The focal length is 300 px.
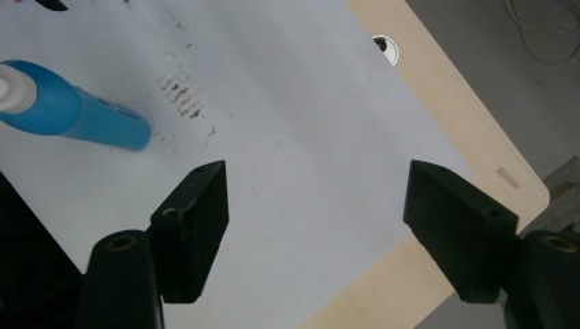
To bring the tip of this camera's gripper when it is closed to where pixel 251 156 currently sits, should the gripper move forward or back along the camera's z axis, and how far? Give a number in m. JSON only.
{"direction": "forward", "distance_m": 0.291}

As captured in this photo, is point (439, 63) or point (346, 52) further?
point (439, 63)

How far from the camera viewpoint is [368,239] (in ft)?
1.350

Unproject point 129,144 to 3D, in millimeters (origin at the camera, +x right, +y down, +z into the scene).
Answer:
(-190, -23, 350)

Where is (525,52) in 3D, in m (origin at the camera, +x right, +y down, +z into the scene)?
(0.963, -0.453, 1.202)

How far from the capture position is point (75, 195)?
0.383 m

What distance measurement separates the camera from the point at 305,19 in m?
0.418

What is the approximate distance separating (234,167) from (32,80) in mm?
228

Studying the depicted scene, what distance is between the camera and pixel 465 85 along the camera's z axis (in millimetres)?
457

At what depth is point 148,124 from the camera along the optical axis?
1.264 feet

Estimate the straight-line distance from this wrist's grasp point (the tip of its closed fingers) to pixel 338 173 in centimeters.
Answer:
30.5

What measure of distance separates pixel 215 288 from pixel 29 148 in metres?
0.301

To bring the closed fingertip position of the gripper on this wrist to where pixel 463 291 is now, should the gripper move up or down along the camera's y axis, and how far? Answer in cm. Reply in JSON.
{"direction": "down", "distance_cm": 2.7}

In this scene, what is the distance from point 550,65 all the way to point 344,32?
1.282m

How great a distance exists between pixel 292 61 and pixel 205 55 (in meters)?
0.118

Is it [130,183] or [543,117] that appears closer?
[130,183]

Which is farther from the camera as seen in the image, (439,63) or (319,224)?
(439,63)

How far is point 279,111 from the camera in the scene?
1.342 feet

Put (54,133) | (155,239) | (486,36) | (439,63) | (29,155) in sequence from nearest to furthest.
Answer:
(155,239)
(54,133)
(29,155)
(439,63)
(486,36)

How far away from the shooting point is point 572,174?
1185 millimetres

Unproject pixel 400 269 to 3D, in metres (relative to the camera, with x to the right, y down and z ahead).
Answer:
(0.159, 0.151, 0.425)

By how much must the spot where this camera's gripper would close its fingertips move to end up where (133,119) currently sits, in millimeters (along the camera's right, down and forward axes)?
(-188, -57, 228)

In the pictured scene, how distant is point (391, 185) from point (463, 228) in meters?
0.355

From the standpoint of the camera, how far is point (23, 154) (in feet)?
1.247

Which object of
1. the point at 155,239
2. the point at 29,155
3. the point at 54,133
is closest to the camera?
the point at 155,239

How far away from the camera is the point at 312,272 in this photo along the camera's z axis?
0.403 metres

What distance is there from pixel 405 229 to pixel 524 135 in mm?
1117
